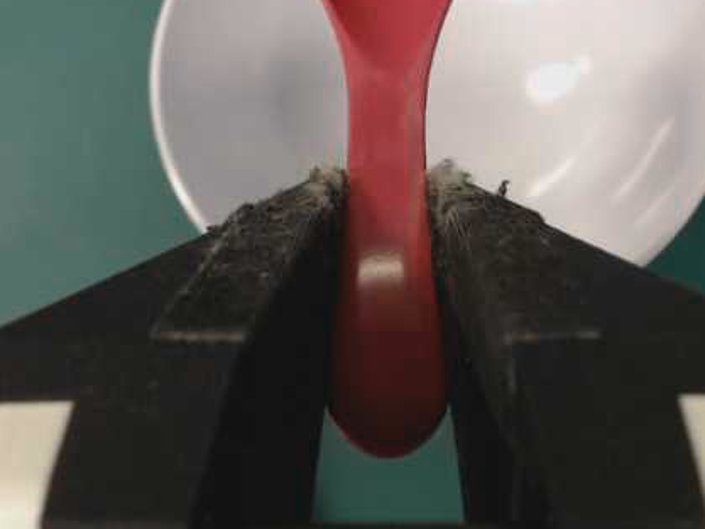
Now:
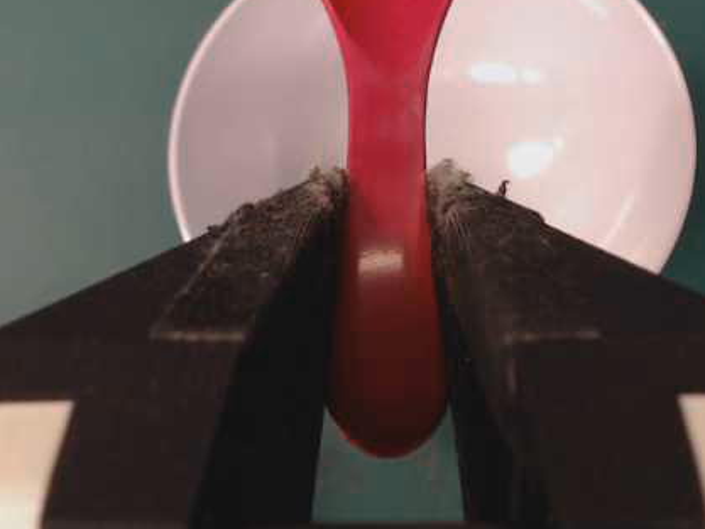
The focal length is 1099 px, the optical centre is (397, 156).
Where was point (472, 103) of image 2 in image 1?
[488, 25]
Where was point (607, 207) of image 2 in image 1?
[633, 144]
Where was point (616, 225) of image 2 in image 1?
[644, 163]
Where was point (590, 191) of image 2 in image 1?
[616, 126]
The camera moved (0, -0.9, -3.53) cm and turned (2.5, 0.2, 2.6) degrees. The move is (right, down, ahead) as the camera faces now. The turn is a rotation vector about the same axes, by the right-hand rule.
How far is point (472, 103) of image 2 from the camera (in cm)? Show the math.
In image 1: (488, 25)
Lens distortion: small
Corrected for the turn = (488, 25) rotated by (-2.5, -0.2, -2.6) degrees = (479, 70)
Shift in y = 70 - 103 = -33 px
Pixels from centre = 70 - 156 = -86 px
Depth = (focal length × move down - pixels from centre × move ahead) / shift = (1099 × (-0.9) - (-86) × (-3.53)) / (-33) = (-989.1 - 303.58) / (-33) = -1292.68 / (-33) = 39.2 cm
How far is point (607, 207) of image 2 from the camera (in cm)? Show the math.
In image 1: (633, 144)
Lens distortion: small
Corrected for the turn = (633, 144) rotated by (-2.5, -0.2, -2.6) degrees = (629, 181)
Shift in y = 181 - 207 = -26 px
Pixels from centre = 181 - 156 = 25 px
Depth = (focal length × move down - pixels from centre × move ahead) / shift = (1099 × (-0.9) - 25 × (-3.53)) / (-26) = (-989.1 - (-88.25)) / (-26) = -900.85 / (-26) = 34.6 cm
